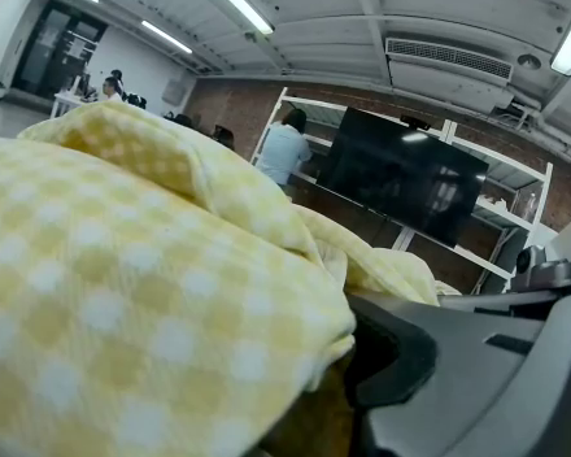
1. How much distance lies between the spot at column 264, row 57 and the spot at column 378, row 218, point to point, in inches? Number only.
142.2
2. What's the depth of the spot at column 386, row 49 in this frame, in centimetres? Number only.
131.0
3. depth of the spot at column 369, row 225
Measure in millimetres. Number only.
2196
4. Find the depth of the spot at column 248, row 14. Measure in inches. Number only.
54.0
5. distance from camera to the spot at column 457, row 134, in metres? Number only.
1.578
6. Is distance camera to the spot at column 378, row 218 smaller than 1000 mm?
No
